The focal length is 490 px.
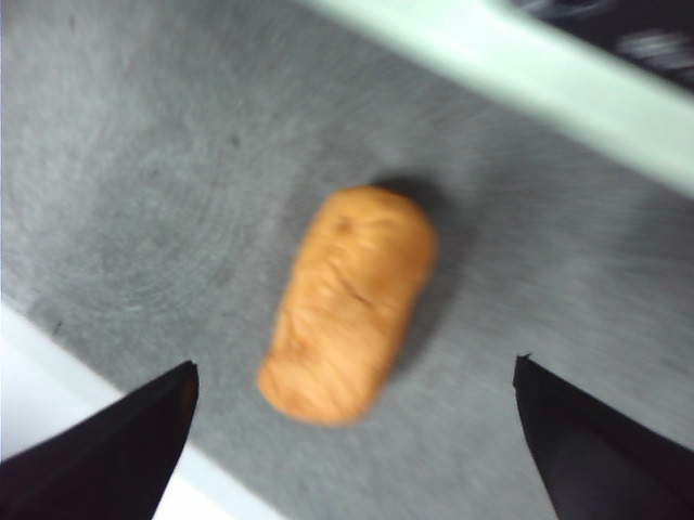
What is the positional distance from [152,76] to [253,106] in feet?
0.17

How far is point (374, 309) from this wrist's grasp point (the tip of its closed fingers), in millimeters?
45

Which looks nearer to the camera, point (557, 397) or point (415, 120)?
point (557, 397)

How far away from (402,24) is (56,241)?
0.636ft

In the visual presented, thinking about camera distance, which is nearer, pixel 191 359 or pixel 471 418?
pixel 471 418

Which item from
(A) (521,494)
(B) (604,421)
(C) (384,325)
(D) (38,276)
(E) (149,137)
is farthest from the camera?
(D) (38,276)

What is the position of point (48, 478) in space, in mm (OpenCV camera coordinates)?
(-46, 33, 73)

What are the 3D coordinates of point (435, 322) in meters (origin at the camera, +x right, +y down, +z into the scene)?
(0.032, 0.026, 0.199)

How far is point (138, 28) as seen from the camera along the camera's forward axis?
0.23 meters

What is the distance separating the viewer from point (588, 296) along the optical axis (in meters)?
0.18

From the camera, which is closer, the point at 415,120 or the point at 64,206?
the point at 415,120

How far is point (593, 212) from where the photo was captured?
181 millimetres

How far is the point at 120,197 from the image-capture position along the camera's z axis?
23.4 centimetres

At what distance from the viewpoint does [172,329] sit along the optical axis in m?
0.23

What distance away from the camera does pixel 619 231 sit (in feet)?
0.59

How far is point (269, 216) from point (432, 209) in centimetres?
7.1

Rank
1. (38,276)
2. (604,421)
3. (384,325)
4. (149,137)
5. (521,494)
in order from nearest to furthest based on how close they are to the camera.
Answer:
(604,421)
(384,325)
(521,494)
(149,137)
(38,276)

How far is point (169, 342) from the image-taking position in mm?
231

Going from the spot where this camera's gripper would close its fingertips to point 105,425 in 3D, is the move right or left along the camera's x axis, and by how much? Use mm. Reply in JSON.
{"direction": "left", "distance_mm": 46}

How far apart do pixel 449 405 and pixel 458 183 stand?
9.0 cm

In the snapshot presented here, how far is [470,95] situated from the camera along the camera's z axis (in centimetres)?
19.0

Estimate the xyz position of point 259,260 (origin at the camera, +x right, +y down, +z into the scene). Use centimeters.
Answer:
(-4.3, 0.1, 21.7)

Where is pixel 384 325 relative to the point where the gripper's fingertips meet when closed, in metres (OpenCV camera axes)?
(0.009, -0.006, 0.045)

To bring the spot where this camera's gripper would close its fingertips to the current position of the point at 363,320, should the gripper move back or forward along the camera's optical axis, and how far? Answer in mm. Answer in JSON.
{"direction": "forward", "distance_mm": 45}

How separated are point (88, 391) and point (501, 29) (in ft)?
0.81

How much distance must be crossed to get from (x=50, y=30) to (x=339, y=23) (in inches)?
5.87

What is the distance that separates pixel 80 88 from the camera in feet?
0.78
